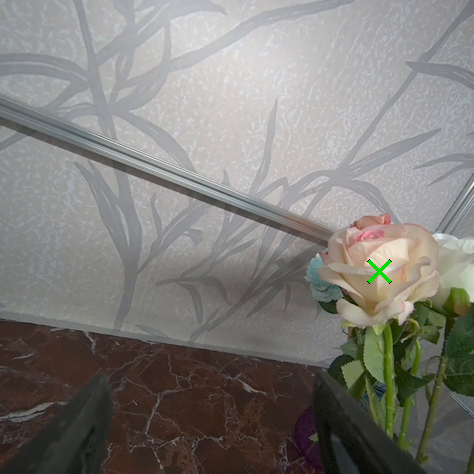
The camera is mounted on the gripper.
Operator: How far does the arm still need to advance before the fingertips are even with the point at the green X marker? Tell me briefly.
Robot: Roughly 7.5 cm ahead of the tips.
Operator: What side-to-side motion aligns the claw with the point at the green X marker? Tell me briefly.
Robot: Around 10.6 cm right.
